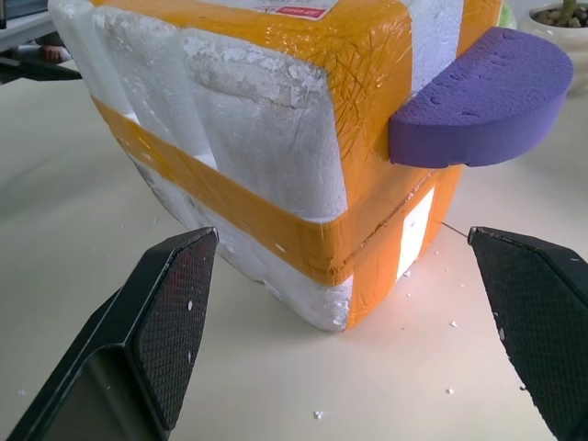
Estimate the distance from the camera to point column 328, row 17.
Options: 7.1 centimeters | 10.5 centimeters | 15.5 centimeters
10.5 centimeters
Point column 170, row 328 and point column 380, row 44: which is further from the camera?
Options: point column 170, row 328 | point column 380, row 44
point column 380, row 44
Let me know the depth of point column 472, row 94.
Options: 13.2 centimeters | 23.2 centimeters
13.2 centimeters
